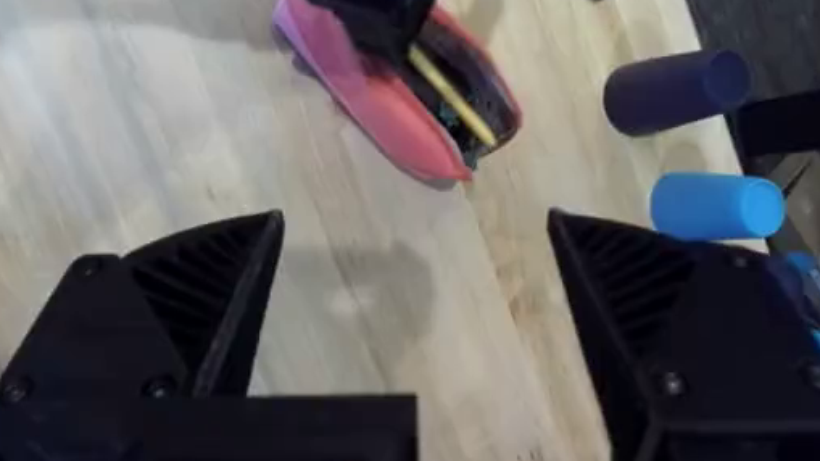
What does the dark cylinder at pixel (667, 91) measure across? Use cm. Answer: 6.1 cm
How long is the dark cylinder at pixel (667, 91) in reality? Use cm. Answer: 13.2 cm
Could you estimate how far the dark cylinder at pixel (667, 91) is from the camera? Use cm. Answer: 52.6 cm
